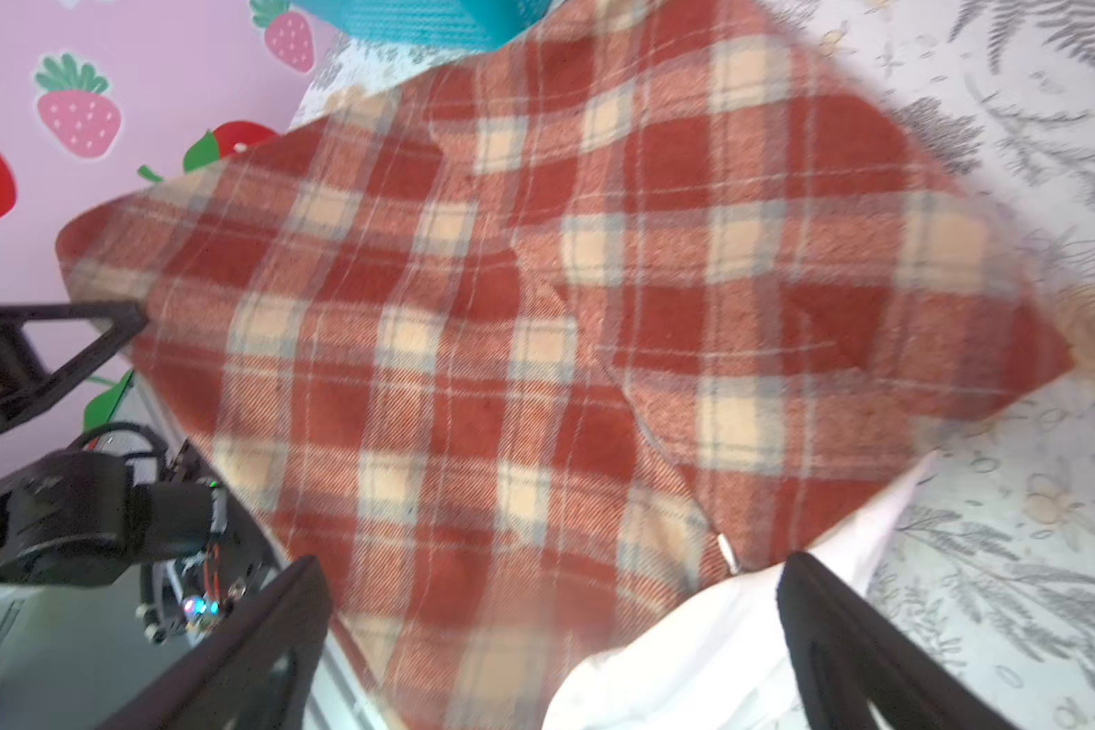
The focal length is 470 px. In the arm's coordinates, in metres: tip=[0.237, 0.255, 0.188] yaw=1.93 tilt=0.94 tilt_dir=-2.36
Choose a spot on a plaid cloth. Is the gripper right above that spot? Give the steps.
Plaid cloth: pixel (578, 314)
Going straight down, the gripper lands at: (712, 536)
Gap right in the picture ≈ -0.070 m
Gap up in the picture ≈ 0.123 m
Picture right, in the arm's axes = (cos(yaw), sin(yaw)) = (cos(1.93), sin(1.93)) = (-0.352, 0.936)
Picture up, in the arm's axes = (-sin(yaw), cos(yaw)) = (-0.936, -0.352)
Move = gap right × picture right + gap up × picture up = -0.070 × (-0.352, 0.936) + 0.123 × (-0.936, -0.352) = (-0.090, -0.109) m
New position = tip + move = (0.237, 0.255) + (-0.090, -0.109) = (0.147, 0.146) m
Length of the move = √((-0.090)² + (-0.109)²) = 0.141 m
Lined up (within 0.02 m)? 0.141 ≥ 0.02, so no
